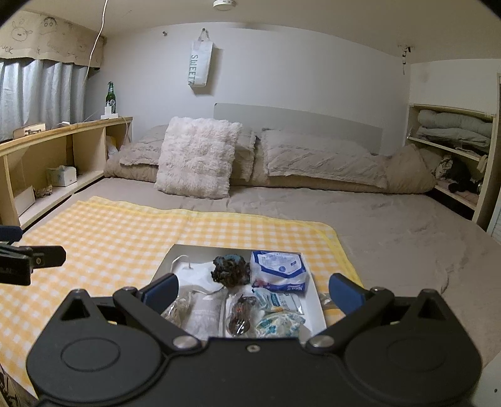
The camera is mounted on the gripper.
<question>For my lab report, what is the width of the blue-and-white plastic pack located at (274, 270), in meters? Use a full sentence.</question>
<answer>The breadth of the blue-and-white plastic pack located at (274, 270) is about 0.121 meters.</answer>
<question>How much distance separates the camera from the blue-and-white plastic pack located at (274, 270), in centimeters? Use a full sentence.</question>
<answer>Measured from the camera, the blue-and-white plastic pack located at (274, 270) is 48.2 centimeters away.</answer>
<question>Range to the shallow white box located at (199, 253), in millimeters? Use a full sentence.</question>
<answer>Measured from the camera, the shallow white box located at (199, 253) is 547 millimeters away.</answer>
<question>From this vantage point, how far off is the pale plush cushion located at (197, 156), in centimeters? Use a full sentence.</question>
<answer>The distance between the lens and the pale plush cushion located at (197, 156) is 95.0 centimeters.</answer>
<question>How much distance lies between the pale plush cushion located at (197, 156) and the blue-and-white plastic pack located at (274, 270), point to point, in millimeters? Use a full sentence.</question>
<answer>The distance separating the pale plush cushion located at (197, 156) and the blue-and-white plastic pack located at (274, 270) is roughly 664 millimeters.</answer>
